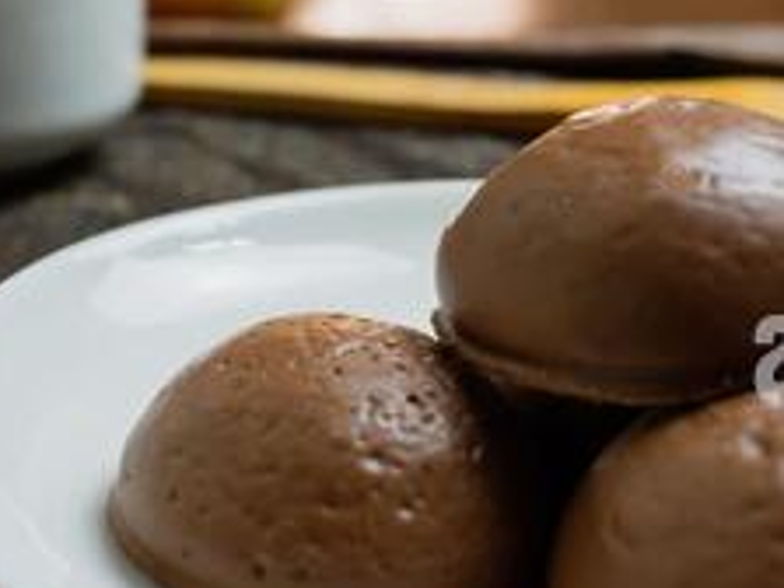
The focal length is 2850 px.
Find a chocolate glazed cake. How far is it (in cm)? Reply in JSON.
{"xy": [334, 488], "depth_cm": 42.8}
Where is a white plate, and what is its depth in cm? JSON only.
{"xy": [85, 400], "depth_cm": 49.5}
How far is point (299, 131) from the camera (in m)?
0.777
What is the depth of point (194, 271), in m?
0.556
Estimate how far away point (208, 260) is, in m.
0.562
